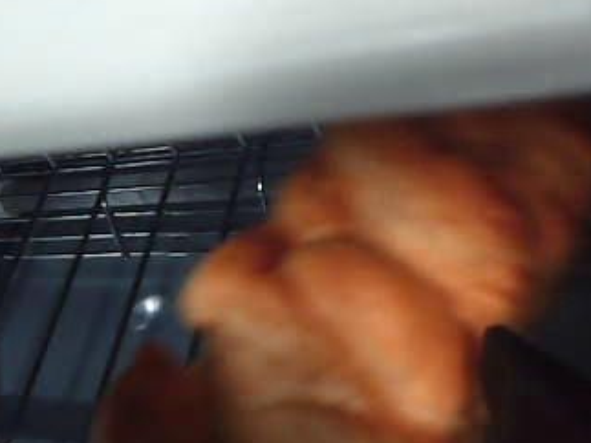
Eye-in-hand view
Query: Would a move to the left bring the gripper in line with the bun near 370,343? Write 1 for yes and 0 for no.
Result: 0
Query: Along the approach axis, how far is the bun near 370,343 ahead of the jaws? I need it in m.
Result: 0.006m
